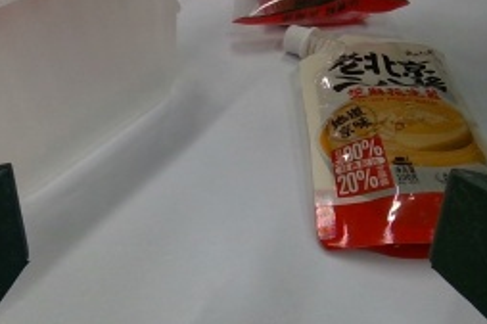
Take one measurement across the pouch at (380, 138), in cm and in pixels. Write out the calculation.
Physical size ≈ 7.8 cm
Edge pixels: (310, 150), (471, 124)
Size in pixels = √((471 - 310)² + (150 - 124)²) = 163 px
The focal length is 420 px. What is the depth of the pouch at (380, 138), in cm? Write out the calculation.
Depth = focal length × physical size / size in pixels = 420 × 7.8 / 163 = 20.1 cm
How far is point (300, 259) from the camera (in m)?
0.174
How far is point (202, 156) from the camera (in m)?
0.217
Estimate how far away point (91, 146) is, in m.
0.219
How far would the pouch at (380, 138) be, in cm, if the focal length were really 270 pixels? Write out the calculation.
Depth = focal length × physical size / size in pixels = 270 × 7.8 / 163 = 12.9 cm
